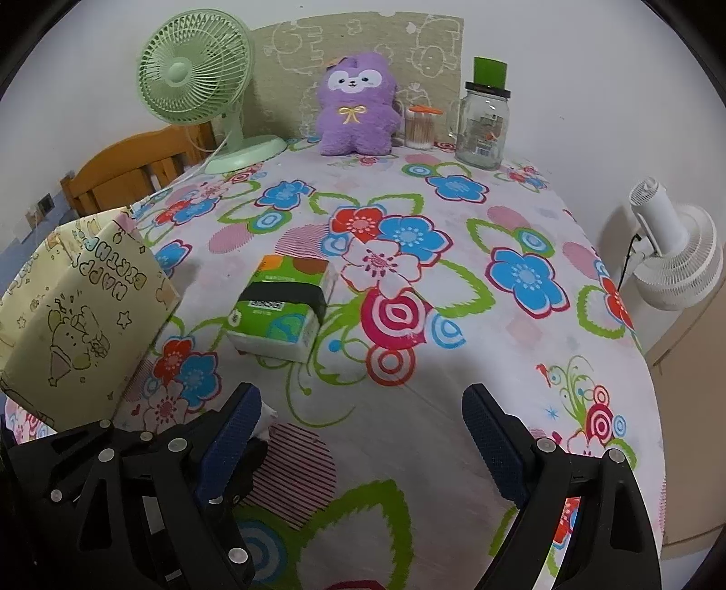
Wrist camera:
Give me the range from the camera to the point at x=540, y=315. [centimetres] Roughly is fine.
Estimated at 18 cm.
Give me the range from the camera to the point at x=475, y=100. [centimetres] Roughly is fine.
Estimated at 30 cm.
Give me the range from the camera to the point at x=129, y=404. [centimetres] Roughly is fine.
Estimated at 14 cm.
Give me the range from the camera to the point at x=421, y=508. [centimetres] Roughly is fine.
Estimated at 11 cm.
